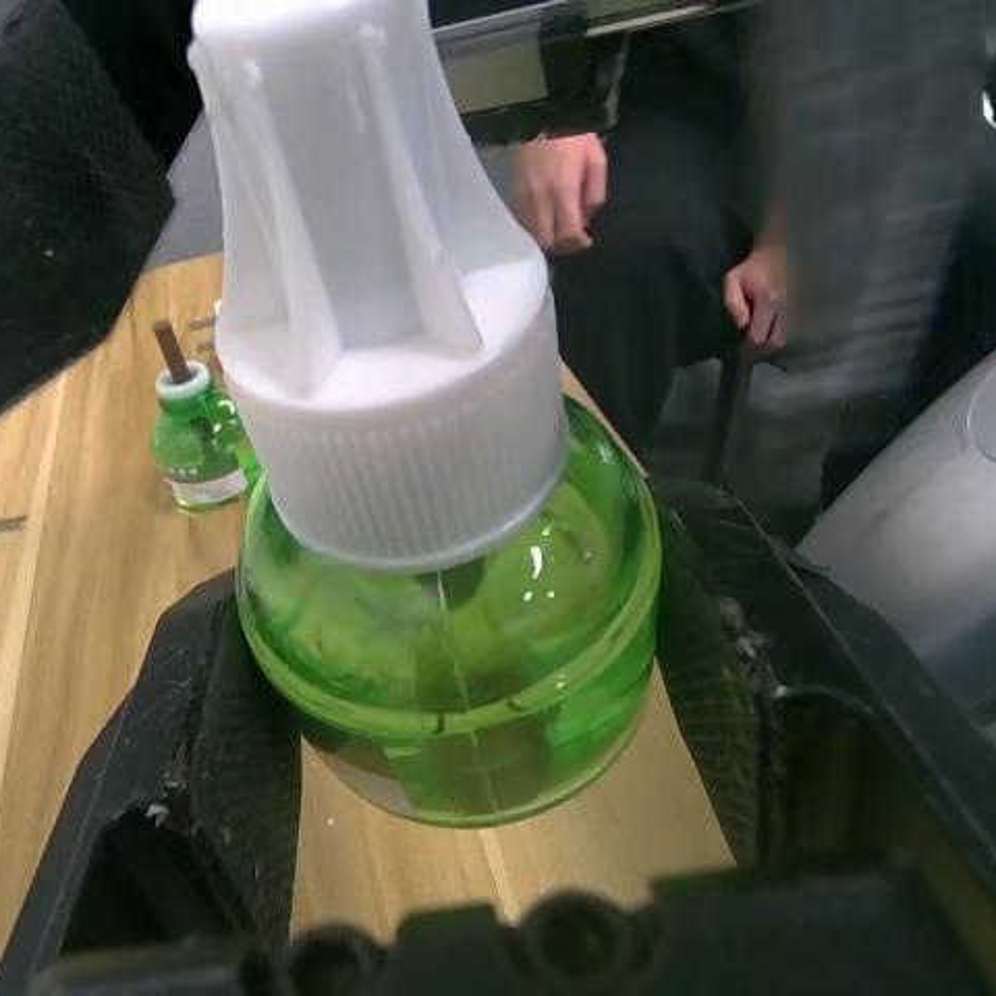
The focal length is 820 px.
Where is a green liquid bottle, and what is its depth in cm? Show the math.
Pixel: (202, 447)
Endpoints: (169, 374), (225, 503)
Apparent size = √((225 − 169)² + (503 − 374)²) = 141 px
True size ≈ 5.5 cm
Distance from the camera = focal length × true size / apparent size = 820 × 5.5 / 141 = 32.0 cm
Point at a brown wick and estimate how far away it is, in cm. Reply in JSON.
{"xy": [177, 368], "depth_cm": 31.4}
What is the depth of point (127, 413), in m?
0.391
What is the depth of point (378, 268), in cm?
5.9
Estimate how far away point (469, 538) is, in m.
0.065
